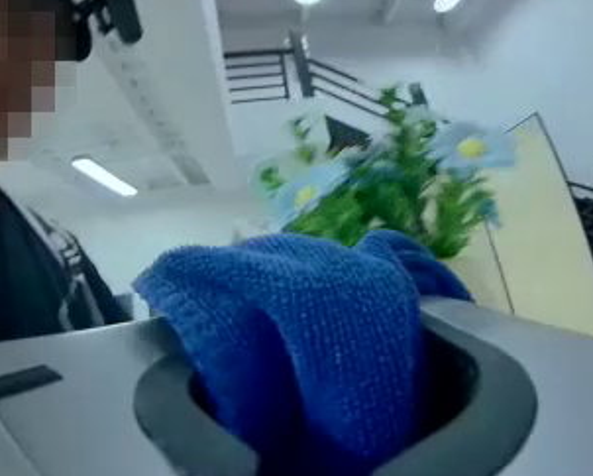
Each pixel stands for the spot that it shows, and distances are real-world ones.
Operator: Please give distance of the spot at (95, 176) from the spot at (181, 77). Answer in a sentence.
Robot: From the spot at (95, 176) to the spot at (181, 77) it is 72.9 inches.
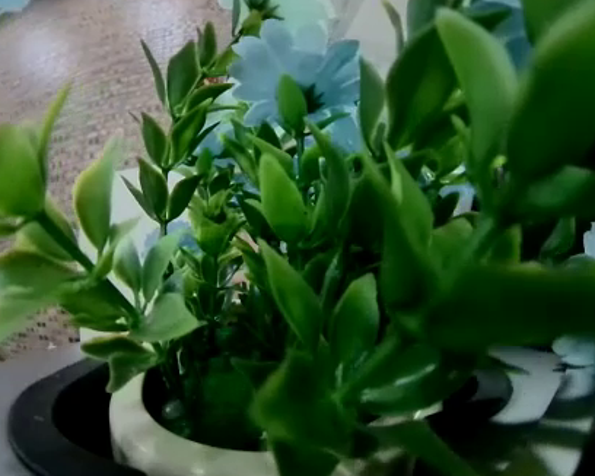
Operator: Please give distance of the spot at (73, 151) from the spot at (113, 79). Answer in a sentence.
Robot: From the spot at (73, 151) to the spot at (113, 79) it is 28.1 inches.
